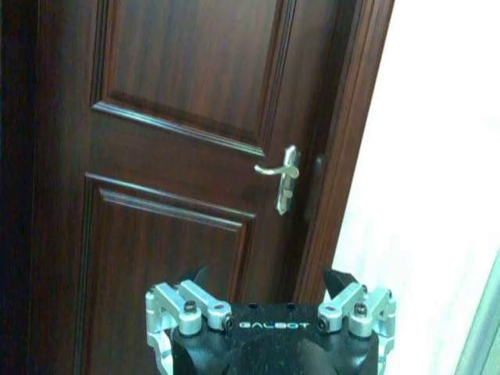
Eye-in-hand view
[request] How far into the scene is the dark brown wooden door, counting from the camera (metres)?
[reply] 0.658
